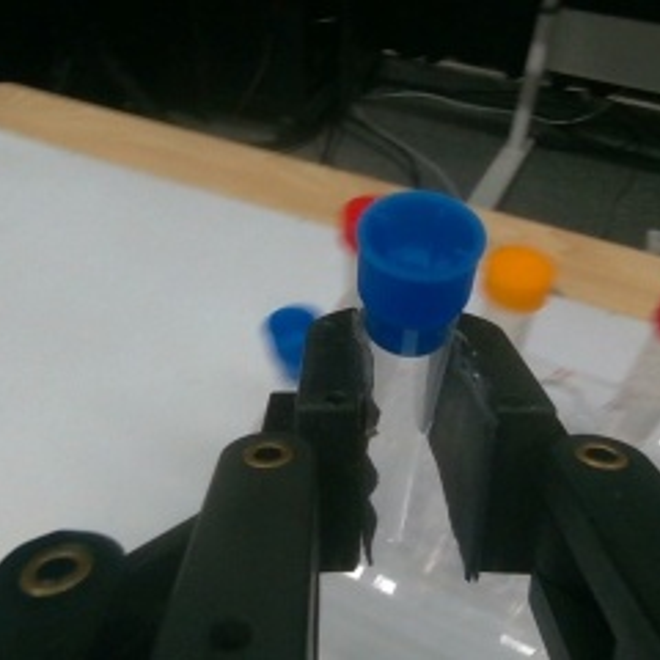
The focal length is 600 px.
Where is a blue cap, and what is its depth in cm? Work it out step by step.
Pixel: (419, 229)
Edge pixels: (358, 272), (474, 272)
Span in the image = 474 - 358 = 116 px
Real span ≈ 1.2 cm
Distance from the camera = focal length * real span / span in the image = 600 * 1.2 / 116 = 6.2 cm
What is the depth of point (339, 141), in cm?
172.8
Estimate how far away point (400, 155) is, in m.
1.676
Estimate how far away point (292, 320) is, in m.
0.169
